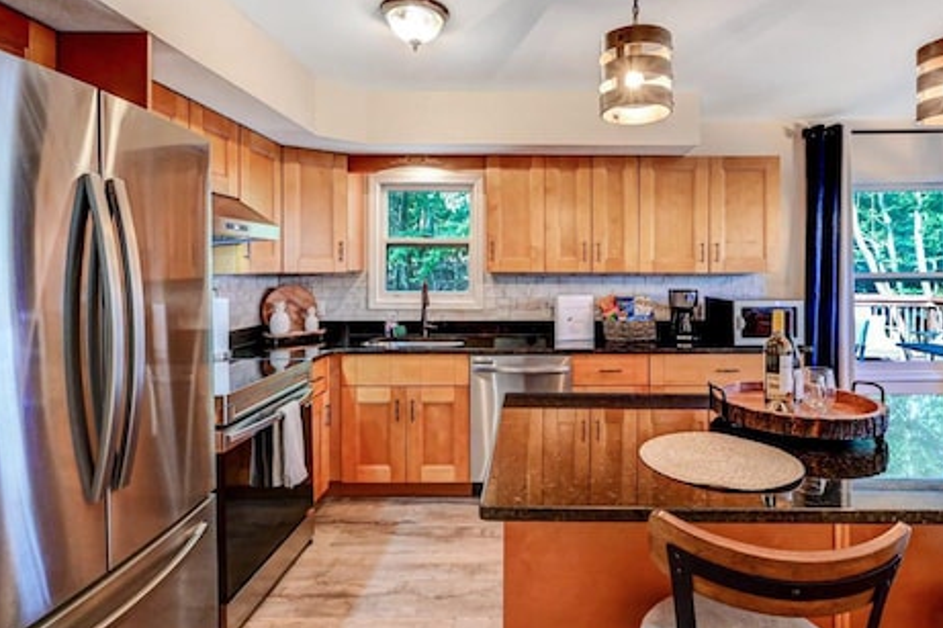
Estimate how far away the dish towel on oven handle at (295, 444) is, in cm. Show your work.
Edge pixels: (290, 402), (296, 486)
Actual span ≈ 38.0 cm
Span in pixels = √((296 - 290)² + (486 - 402)²) = 84 px
Focal length ≈ 560 px
Distance = focal length · actual span / span in pixels = 560 · 38.0 / 84 = 253.3 cm
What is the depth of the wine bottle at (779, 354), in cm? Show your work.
Edge pixels: (779, 309), (779, 410)
Actual span ≈ 29.5 cm
Span in pixels = 410 - 309 = 101 px
Distance = focal length · actual span / span in pixels = 560 · 29.5 / 101 = 163.6 cm
